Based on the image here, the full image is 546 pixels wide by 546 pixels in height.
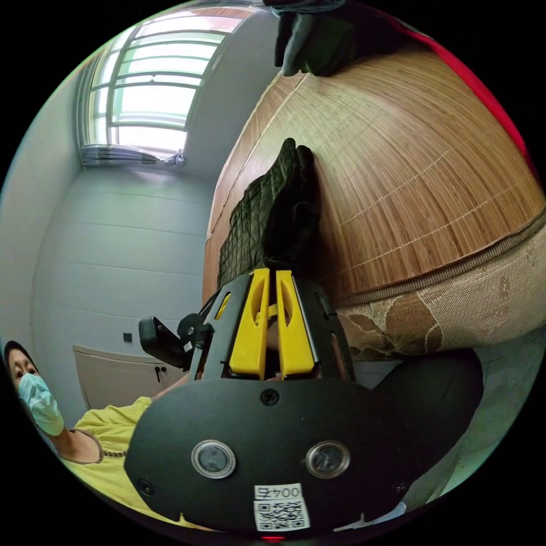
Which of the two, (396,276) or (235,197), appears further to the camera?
(235,197)

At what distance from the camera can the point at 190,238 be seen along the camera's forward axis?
1856 millimetres

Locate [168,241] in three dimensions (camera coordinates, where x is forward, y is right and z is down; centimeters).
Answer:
(169.6, -131.5, -46.4)

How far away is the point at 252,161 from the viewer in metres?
0.597

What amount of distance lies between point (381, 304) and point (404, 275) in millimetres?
40

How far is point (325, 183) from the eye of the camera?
0.784 ft

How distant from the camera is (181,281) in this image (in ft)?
5.550

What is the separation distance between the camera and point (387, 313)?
141mm

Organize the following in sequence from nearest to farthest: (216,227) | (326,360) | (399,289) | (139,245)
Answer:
(326,360) → (399,289) → (216,227) → (139,245)

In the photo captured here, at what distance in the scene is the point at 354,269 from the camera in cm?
18.4

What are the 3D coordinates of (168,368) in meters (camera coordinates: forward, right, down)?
(1.403, -1.204, 1.022)

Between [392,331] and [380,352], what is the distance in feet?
0.148

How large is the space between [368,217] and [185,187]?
262.5cm

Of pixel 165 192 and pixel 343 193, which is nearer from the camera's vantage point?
pixel 343 193

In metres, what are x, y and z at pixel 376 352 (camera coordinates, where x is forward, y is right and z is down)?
(0.164, 0.130, 0.094)

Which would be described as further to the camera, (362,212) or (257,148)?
(257,148)

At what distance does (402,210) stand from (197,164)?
8.905 ft

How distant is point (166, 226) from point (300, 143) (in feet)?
6.745

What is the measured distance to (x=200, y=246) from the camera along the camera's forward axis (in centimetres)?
190.4

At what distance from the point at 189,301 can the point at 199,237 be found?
843 millimetres

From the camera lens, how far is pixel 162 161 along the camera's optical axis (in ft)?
5.312

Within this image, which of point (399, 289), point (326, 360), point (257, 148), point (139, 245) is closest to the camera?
point (326, 360)

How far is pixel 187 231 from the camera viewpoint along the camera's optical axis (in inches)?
72.96
